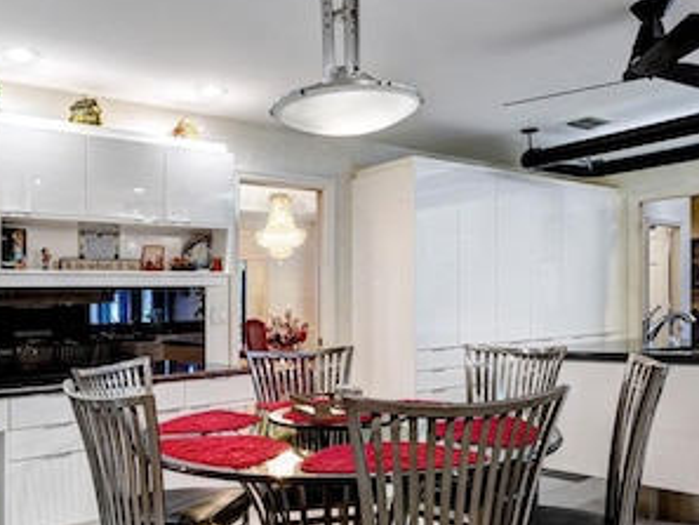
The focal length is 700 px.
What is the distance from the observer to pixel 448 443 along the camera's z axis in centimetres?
164

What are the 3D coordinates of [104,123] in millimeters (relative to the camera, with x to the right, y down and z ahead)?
(-1502, -843, 4218)

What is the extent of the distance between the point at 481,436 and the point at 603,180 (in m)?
5.75

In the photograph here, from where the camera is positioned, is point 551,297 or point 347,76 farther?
point 551,297

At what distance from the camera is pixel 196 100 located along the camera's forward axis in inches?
171

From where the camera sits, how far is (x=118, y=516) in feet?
6.16

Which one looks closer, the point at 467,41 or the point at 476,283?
the point at 467,41

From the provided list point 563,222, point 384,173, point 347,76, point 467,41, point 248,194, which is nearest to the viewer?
point 347,76

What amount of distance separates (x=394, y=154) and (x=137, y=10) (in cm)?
298

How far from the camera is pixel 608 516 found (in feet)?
7.57

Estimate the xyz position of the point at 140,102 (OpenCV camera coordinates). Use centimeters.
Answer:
(-133, -100, 437)

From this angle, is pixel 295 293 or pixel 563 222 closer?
pixel 563 222

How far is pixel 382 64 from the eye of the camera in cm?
387

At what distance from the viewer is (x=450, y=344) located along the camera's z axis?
5081 millimetres

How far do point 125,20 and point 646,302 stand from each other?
5389 millimetres

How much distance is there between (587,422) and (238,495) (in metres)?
2.29

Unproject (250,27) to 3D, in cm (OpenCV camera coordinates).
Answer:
(-47, -109, 329)

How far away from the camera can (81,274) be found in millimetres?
3847

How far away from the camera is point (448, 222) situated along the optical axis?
5140mm

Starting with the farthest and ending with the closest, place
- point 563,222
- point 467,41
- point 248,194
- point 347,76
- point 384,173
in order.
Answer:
point 248,194
point 563,222
point 384,173
point 467,41
point 347,76

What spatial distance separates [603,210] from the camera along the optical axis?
6571 mm

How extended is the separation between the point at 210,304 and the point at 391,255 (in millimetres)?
1344

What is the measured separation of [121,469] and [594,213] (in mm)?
5473
